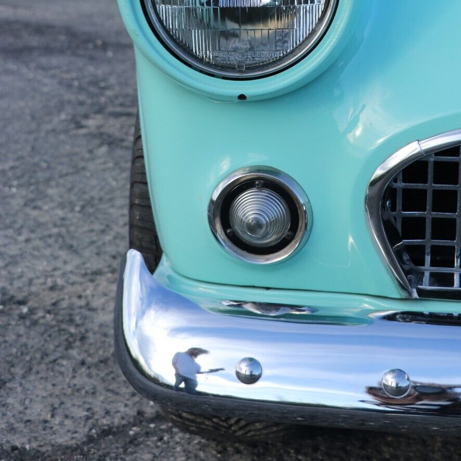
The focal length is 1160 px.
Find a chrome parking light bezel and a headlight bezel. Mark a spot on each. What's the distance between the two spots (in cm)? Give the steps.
Chrome parking light bezel: pixel (274, 181), depth ≈ 108.6 cm
Headlight bezel: pixel (327, 8), depth ≈ 107.0 cm
Offset in the image plane ≈ 16.9 cm
Depth offset = 108.6 - 107.0 = 1.6 cm
Straight-line distance = √(offset in the image plane² + depth offset²) = √(16.9² + 1.6²) = 17.0 cm
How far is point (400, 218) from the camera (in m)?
1.08
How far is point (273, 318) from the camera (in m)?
1.05
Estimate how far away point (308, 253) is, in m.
1.09
